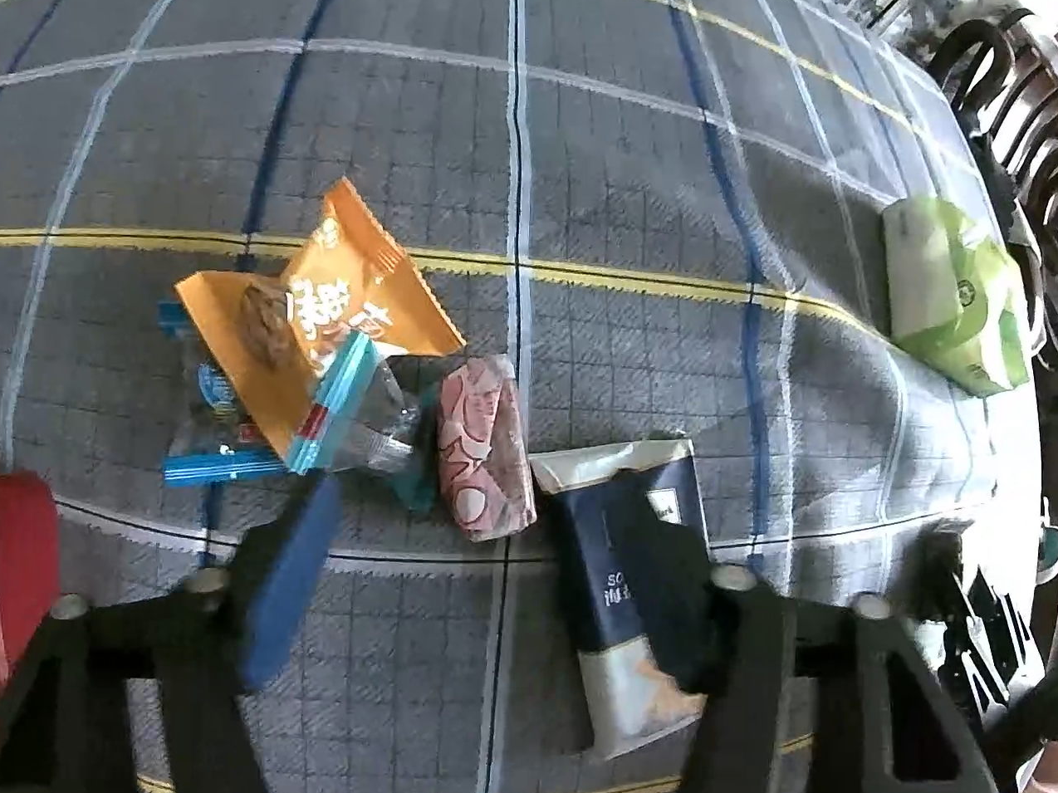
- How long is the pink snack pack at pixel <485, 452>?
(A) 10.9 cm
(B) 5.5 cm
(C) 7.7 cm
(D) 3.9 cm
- B
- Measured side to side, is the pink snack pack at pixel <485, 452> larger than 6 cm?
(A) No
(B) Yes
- A
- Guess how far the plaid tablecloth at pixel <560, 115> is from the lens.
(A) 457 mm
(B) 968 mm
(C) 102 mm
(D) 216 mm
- D
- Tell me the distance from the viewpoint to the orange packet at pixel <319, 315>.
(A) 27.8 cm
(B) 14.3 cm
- B
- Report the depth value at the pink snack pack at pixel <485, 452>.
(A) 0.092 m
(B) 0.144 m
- B
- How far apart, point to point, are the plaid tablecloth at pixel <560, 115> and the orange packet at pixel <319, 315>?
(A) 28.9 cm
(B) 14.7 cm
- B
